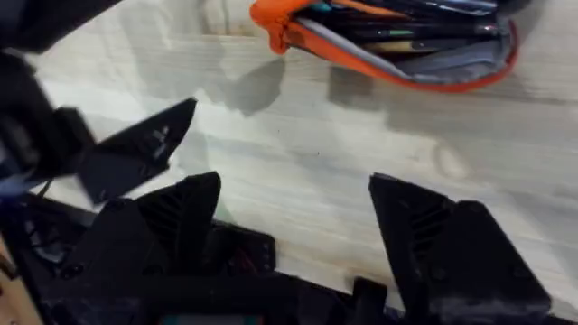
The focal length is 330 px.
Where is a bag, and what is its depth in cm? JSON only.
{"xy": [396, 55], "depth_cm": 30.5}
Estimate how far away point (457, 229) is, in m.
0.117
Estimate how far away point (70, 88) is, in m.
0.558
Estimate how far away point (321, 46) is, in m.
0.275
